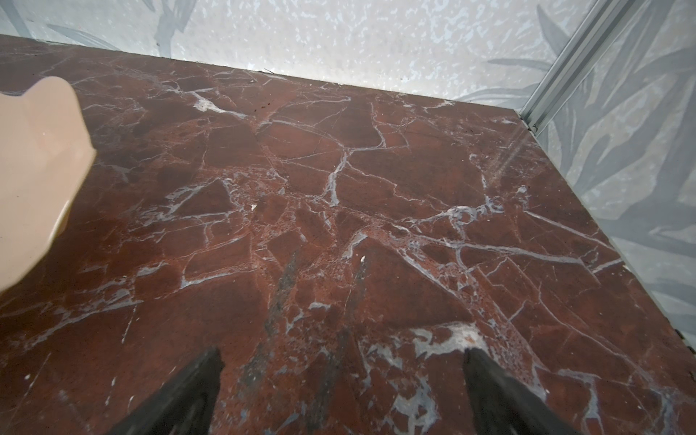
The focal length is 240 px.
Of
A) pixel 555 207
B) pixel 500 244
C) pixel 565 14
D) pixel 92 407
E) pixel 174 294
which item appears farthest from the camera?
pixel 565 14

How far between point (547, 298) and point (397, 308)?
125 mm

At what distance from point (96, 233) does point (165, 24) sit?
13.19 inches

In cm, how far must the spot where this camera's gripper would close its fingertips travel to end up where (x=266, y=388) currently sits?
7.1

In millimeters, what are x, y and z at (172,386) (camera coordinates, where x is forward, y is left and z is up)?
(72, 49, -47)

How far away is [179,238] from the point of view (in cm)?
18.7

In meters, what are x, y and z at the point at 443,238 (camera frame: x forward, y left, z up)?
(0.217, -0.092, -0.017)

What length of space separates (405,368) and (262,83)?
353mm

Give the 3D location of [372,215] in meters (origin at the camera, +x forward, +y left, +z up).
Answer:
(0.223, -0.030, 0.003)

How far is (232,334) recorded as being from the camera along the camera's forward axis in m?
0.15

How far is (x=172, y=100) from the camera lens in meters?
0.29

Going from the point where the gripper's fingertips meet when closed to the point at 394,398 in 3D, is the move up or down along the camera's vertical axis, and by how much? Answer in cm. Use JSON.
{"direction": "down", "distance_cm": 4.8}

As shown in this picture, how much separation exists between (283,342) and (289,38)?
38.8cm

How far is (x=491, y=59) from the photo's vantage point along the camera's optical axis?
375 millimetres

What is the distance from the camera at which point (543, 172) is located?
0.29 metres

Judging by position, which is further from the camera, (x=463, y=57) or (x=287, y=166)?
(x=463, y=57)

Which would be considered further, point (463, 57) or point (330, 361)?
point (463, 57)

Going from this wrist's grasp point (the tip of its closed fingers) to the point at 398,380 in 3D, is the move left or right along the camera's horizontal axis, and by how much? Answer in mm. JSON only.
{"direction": "right", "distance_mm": 37}

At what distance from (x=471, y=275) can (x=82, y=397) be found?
0.25 m

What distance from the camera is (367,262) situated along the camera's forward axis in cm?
19.4

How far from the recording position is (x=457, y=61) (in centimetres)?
37.9

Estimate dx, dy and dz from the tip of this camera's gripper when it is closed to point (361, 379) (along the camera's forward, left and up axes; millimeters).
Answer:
(52, -15, -39)

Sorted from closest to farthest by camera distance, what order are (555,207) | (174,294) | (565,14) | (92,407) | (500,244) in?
1. (92,407)
2. (174,294)
3. (500,244)
4. (555,207)
5. (565,14)

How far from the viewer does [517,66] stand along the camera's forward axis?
1.243 ft

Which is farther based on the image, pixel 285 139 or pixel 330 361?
pixel 285 139

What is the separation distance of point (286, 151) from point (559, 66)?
42.4 centimetres

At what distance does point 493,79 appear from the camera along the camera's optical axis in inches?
15.50
